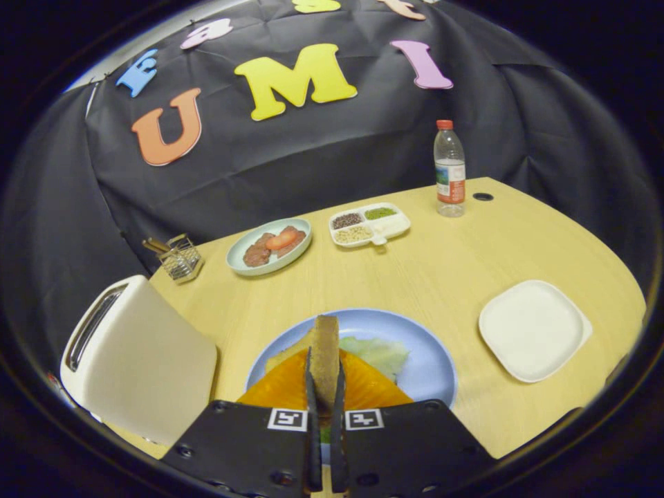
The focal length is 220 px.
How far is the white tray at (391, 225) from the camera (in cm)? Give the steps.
True span: about 16.8 cm
Edge pixels: (330, 235), (407, 216)
Span in pixels = sqrt((407 - 330)^2 + (235 - 216)^2) = 79 px
Distance = focal length * true span / span in pixels = 220 * 16.8 / 79 = 46.8 cm
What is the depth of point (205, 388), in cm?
18.2
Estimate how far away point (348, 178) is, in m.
0.680
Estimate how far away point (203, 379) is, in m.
0.188
